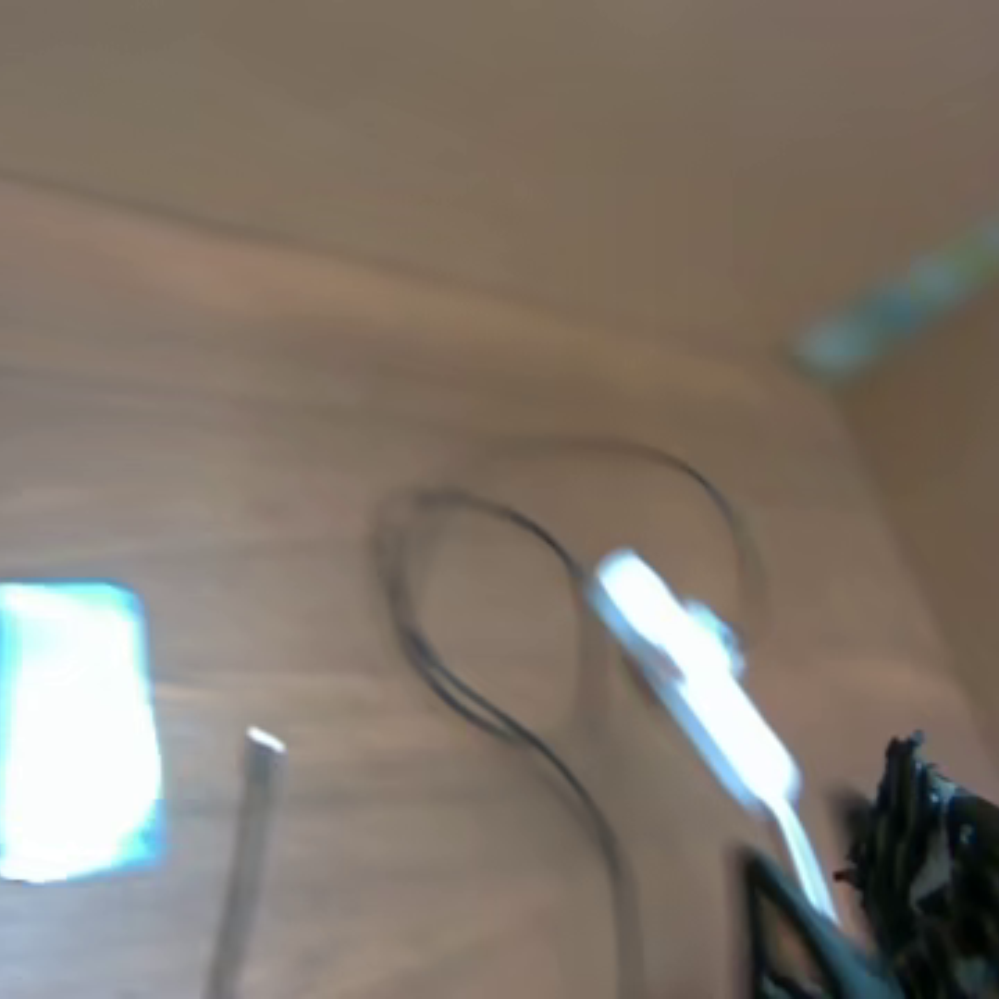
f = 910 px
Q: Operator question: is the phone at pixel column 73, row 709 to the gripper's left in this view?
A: Yep.
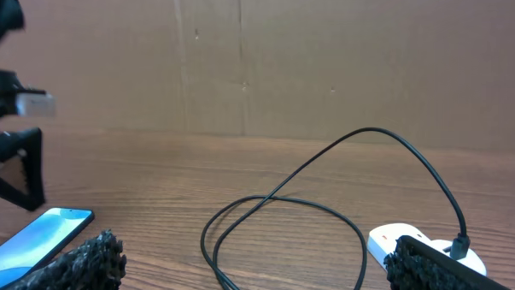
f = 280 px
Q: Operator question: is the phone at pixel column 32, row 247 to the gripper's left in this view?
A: Yep.
